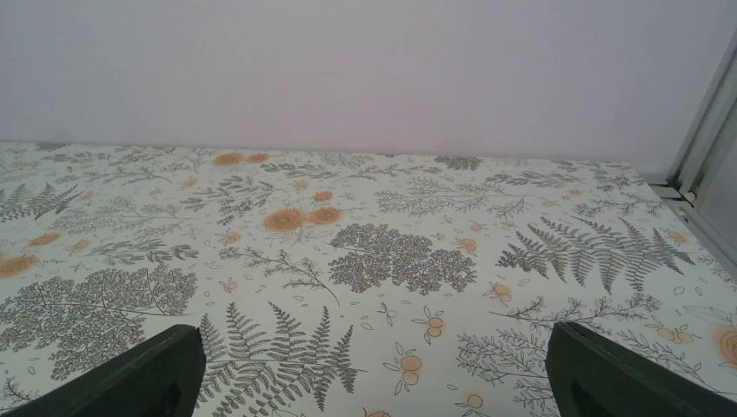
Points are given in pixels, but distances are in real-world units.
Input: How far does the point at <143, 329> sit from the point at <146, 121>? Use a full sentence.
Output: The Euclidean distance from the point at <146, 121> to the point at <143, 329> measures 37.7 centimetres.
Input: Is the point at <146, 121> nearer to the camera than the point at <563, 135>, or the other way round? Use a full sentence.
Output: From the camera's viewpoint, the closer of the point at <563, 135> and the point at <146, 121> is the point at <563, 135>.
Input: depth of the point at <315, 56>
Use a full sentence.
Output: From where the picture was taken, the point at <315, 56> is about 43.9 centimetres away.
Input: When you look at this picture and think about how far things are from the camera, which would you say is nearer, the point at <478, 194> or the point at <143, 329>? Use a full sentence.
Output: From the camera's viewpoint, the closer of the point at <478, 194> and the point at <143, 329> is the point at <143, 329>.
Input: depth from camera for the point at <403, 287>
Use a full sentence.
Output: In camera coordinates, the point at <403, 287> has a depth of 28.7 centimetres.
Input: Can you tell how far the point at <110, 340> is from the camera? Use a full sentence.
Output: The camera sees the point at <110, 340> at a depth of 25.7 centimetres.
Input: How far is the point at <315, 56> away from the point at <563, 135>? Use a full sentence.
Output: The point at <563, 135> lies at a distance from the point at <315, 56> of about 30.9 centimetres.
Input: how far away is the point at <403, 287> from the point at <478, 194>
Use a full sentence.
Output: As the crow flies, the point at <478, 194> to the point at <403, 287> is 16.1 centimetres.
